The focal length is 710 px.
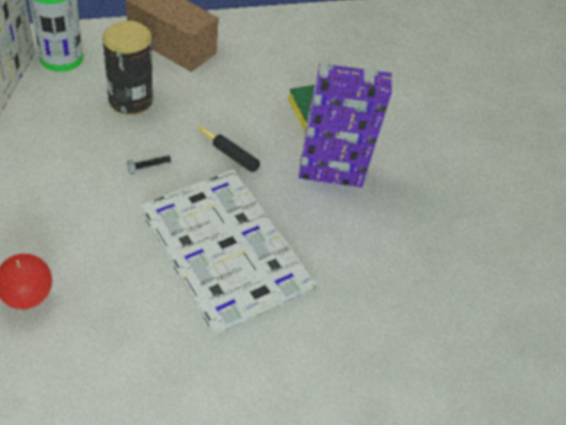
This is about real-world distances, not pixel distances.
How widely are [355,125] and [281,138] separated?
0.158 m

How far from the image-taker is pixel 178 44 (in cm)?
105.2

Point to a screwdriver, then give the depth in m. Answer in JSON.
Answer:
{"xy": [232, 150], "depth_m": 0.959}

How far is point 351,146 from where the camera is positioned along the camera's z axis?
2.986 feet

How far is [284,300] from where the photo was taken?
2.765 ft

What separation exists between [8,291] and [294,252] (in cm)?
34.3

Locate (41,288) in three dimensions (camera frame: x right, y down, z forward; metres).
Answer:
(-0.266, 0.084, 0.767)

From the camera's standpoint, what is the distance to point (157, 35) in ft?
3.505

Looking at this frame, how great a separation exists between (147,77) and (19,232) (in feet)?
0.903

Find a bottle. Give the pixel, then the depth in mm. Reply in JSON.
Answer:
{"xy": [54, 6], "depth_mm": 954}

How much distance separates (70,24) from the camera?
99.1cm

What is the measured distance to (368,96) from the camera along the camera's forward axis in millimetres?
844

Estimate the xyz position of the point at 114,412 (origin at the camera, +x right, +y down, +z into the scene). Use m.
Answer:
(-0.176, 0.208, 0.736)

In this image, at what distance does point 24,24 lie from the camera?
3.275 ft

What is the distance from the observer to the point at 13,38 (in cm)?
97.2
